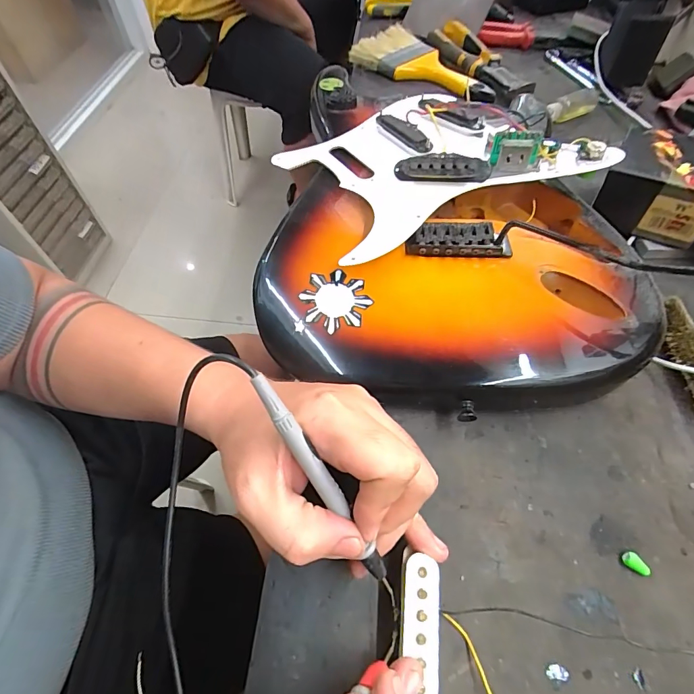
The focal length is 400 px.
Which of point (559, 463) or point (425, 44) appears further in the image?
point (425, 44)

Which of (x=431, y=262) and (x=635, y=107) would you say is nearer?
(x=431, y=262)

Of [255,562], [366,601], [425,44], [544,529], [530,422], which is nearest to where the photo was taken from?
[366,601]

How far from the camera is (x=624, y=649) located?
0.22m

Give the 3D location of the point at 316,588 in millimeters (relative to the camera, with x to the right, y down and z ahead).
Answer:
(-18, 143, 236)

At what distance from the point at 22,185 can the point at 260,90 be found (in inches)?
28.16

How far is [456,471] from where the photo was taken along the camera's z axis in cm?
27.5

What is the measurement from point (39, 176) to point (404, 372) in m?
1.33

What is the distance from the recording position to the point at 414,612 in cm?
21.0

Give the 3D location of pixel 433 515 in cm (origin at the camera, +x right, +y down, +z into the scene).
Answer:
(5.6, 10.9, 25.7)

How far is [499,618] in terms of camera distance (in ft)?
0.74

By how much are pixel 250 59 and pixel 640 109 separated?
0.95 m

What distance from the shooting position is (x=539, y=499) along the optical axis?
264 mm

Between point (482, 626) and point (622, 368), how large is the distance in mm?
189

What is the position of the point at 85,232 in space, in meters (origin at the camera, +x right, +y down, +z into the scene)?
(-0.873, -0.382, 1.327)

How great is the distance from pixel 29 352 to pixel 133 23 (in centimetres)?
241.5

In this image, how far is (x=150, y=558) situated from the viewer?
16.25 inches

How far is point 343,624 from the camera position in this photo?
226mm

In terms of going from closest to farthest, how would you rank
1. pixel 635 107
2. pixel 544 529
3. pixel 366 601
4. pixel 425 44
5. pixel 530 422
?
pixel 366 601
pixel 544 529
pixel 530 422
pixel 635 107
pixel 425 44

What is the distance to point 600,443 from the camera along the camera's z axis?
0.28 m

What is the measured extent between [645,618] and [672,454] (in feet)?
0.37

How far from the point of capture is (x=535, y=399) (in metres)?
0.27

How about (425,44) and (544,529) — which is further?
(425,44)
